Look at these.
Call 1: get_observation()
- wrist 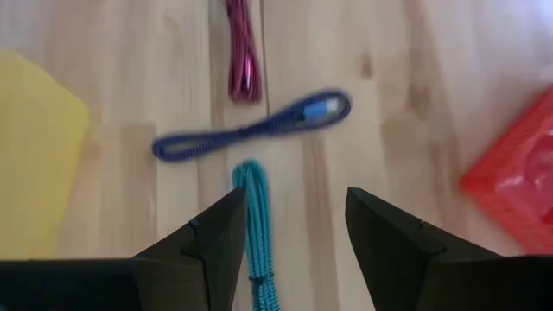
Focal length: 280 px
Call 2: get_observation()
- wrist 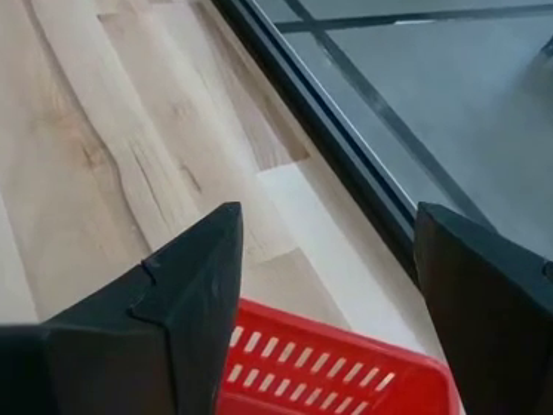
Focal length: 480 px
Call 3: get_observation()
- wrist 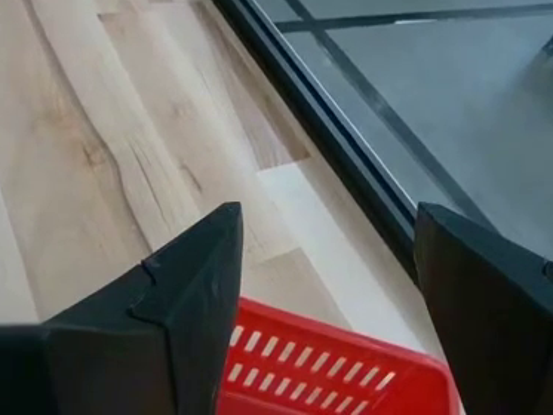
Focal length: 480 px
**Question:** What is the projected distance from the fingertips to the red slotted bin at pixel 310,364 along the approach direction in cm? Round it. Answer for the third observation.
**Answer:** 5

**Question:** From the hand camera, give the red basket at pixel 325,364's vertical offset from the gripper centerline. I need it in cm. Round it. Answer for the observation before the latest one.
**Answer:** down: 9

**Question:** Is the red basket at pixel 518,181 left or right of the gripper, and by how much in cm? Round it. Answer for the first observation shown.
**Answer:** right: 16

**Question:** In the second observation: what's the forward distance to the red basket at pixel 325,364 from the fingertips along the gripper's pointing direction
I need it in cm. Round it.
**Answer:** 5

